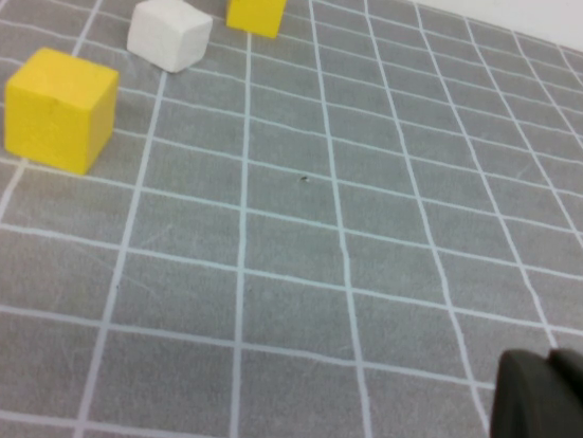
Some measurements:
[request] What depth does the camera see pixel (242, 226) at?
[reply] 26.9cm
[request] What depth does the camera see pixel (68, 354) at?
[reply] 20.2cm
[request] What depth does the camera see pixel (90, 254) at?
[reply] 23.3cm
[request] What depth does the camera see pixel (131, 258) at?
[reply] 23.8cm
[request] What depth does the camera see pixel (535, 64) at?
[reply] 49.0cm
